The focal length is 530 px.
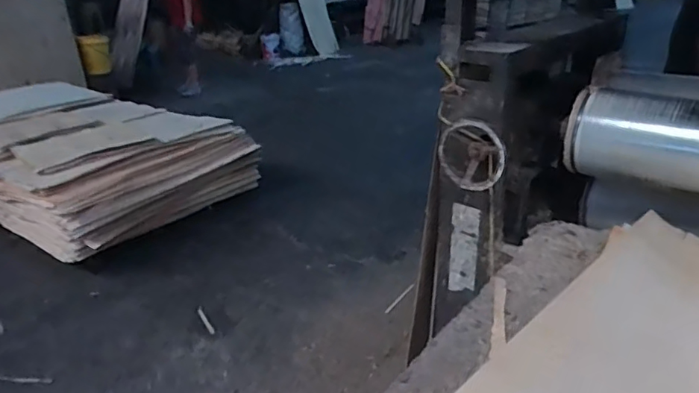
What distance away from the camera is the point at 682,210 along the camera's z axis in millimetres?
1176

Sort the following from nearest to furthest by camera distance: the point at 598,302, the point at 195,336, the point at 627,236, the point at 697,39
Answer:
1. the point at 598,302
2. the point at 627,236
3. the point at 697,39
4. the point at 195,336

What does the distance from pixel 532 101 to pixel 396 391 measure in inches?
30.44

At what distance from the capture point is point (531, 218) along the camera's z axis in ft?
4.990

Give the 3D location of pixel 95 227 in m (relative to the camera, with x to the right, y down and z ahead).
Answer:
(-1.220, 0.147, 2.624)

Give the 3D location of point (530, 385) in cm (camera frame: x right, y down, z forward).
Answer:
(20.8, 21.7, 60.6)

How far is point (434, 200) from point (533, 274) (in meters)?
0.325

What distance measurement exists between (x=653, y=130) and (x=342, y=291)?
1.552 metres

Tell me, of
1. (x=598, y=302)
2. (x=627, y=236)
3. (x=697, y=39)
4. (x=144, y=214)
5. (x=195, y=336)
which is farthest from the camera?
(x=144, y=214)

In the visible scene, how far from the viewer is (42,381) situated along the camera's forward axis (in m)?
2.091

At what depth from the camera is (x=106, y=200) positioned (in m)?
2.669

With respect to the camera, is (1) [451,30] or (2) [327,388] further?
(2) [327,388]

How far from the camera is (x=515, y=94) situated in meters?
1.161

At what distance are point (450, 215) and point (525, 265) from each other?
0.786 feet

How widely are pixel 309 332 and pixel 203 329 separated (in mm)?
481

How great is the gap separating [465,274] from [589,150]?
41.9cm

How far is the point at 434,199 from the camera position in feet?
4.407

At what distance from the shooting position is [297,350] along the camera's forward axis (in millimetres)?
2048

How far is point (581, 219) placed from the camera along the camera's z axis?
1.466 m

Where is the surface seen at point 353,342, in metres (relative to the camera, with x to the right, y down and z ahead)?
(0.016, 0.578, 2.113)

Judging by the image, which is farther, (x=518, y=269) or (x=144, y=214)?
(x=144, y=214)

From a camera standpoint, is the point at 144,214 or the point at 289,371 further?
the point at 144,214

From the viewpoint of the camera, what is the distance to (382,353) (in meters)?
2.072
